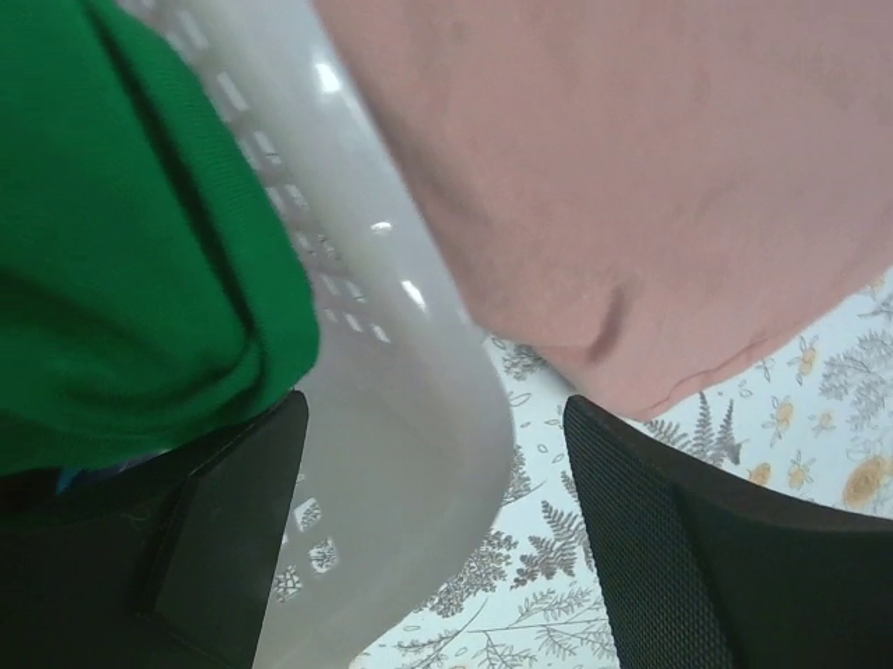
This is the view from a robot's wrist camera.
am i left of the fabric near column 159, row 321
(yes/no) no
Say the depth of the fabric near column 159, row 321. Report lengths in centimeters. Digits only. 9.9
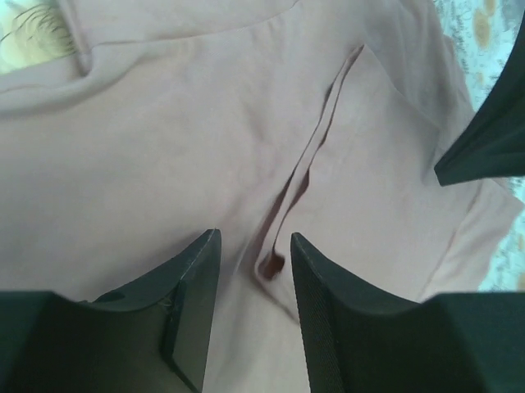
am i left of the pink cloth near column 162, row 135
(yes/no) no
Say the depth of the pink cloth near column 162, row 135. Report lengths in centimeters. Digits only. 14.6
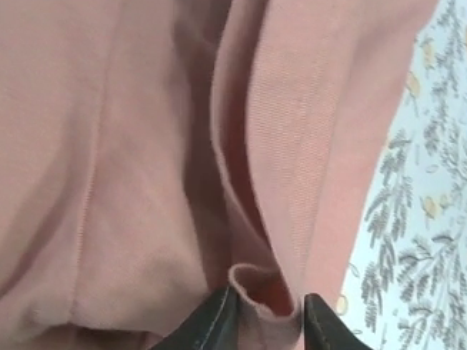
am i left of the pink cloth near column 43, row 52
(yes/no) no
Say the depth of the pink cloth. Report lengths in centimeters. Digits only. 13.9
